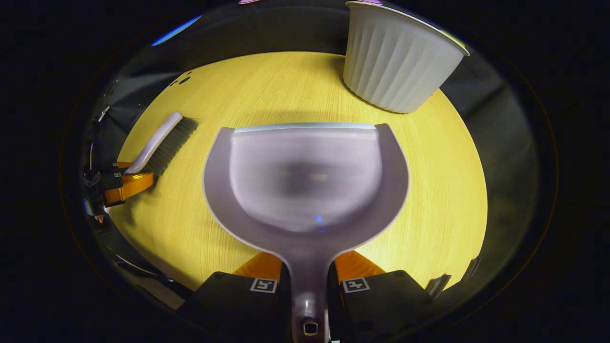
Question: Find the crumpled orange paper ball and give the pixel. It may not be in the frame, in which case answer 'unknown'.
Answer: unknown

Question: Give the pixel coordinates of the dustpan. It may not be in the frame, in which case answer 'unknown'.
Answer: 305,176

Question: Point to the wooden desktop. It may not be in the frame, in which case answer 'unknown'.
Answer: 429,190

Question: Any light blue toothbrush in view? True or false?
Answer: false

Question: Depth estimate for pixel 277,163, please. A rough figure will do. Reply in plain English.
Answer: By my estimate, pixel 277,163 is 16 centimetres from the camera.

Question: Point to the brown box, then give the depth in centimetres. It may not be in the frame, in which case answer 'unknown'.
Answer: unknown

